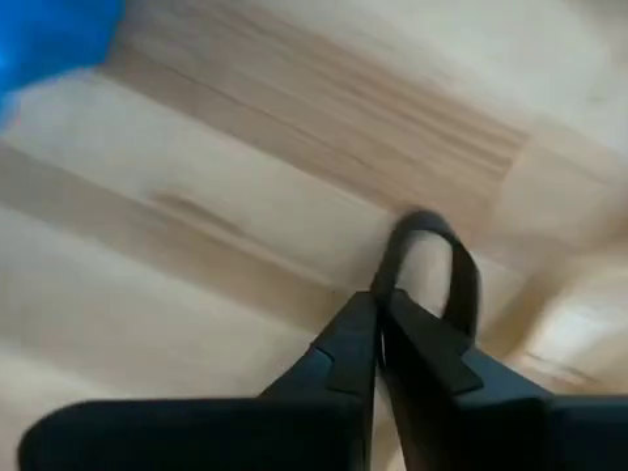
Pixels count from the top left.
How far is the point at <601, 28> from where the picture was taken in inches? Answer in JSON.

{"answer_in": 4.3}

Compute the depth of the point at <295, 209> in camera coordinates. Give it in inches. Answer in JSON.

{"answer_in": 4.9}

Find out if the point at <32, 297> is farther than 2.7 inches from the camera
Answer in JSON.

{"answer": true}

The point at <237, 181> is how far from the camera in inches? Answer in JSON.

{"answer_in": 4.8}

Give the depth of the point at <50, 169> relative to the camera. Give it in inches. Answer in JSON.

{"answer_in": 4.8}

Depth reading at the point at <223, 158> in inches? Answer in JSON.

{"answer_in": 4.7}

